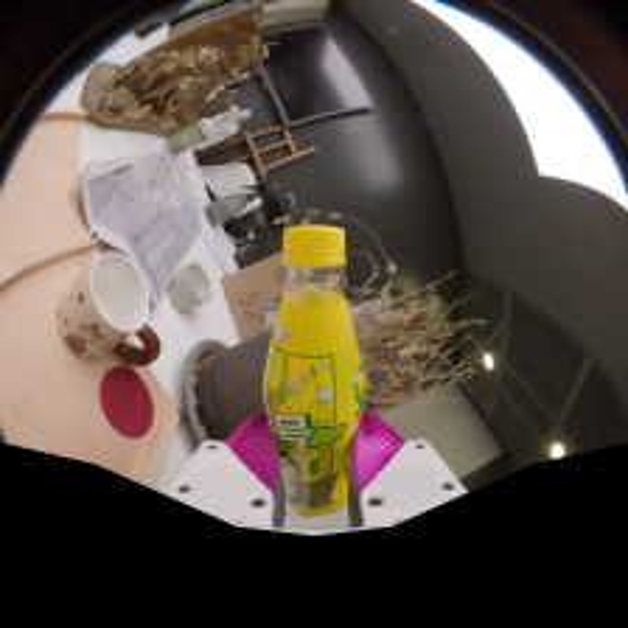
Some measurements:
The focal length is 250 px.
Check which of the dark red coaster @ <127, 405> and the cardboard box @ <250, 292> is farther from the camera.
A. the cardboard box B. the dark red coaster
A
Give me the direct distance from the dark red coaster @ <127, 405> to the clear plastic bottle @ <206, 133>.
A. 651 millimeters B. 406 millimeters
A
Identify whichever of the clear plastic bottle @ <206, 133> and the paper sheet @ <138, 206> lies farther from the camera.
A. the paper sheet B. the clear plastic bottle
B
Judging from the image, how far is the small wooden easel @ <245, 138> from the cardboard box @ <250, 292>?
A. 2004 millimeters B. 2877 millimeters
A
